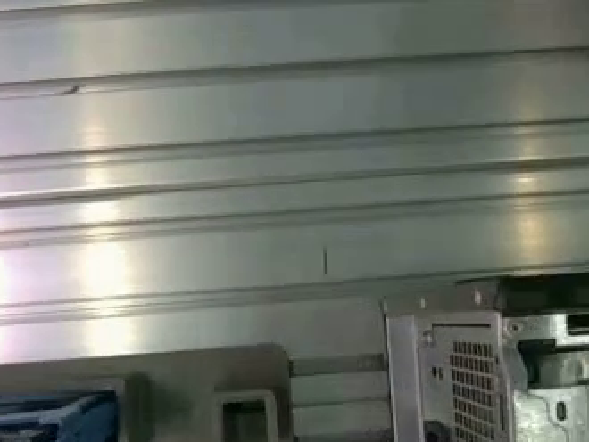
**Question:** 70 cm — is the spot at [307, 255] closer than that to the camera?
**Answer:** yes

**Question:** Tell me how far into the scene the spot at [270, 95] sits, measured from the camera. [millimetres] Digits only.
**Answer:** 388

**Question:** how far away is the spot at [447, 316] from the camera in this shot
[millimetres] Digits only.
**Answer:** 307

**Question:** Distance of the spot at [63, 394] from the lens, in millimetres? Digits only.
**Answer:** 332

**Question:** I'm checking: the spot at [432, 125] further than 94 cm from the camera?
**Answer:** no

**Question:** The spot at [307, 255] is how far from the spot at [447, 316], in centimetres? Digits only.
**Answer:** 9.4

